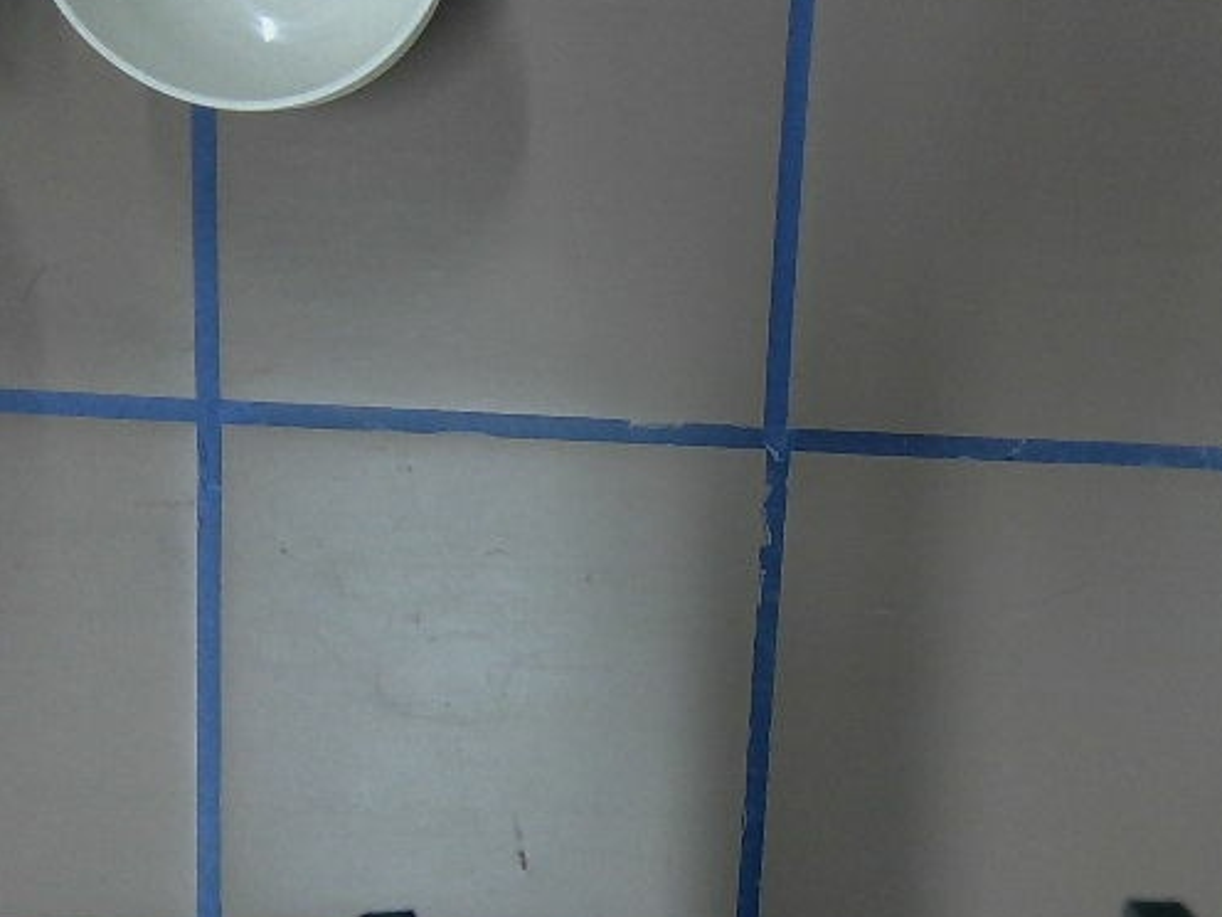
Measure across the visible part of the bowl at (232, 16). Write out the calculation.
Actual size ≈ 12.3 cm
Opposite edges: (67, 17), (429, 17)
Apparent size = 429 - 67 = 362 px
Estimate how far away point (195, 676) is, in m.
0.49
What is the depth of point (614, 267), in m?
0.47
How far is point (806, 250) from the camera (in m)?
0.47
